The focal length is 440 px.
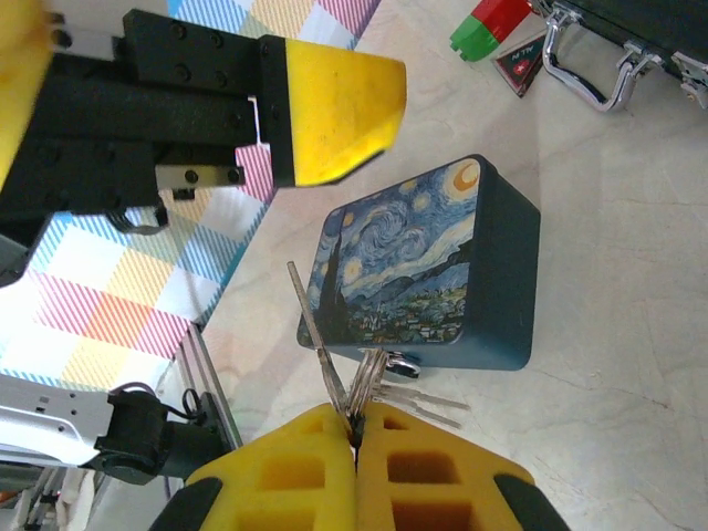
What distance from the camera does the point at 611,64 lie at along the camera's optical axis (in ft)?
1.045

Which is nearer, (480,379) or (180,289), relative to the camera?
(480,379)

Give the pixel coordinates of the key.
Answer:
[313, 326]

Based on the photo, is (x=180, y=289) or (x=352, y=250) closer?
(x=352, y=250)

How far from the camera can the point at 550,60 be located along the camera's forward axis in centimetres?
35.2

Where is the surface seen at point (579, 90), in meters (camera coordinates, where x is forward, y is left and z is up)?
(0.323, -0.173, 0.133)

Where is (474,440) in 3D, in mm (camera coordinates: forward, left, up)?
(289, -84, -116)

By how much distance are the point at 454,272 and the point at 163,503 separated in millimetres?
589

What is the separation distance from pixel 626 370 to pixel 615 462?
1.93 inches

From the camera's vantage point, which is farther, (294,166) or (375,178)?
(375,178)

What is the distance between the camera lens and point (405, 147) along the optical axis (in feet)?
1.605

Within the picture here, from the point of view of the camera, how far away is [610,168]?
11.37 inches

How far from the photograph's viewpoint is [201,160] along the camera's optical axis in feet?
0.598

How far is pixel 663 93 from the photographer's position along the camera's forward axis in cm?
28.0

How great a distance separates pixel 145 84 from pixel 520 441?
10.70 inches

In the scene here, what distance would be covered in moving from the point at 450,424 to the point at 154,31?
27.5 cm

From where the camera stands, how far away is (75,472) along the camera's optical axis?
3.341 feet

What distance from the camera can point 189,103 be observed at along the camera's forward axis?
6.57 inches
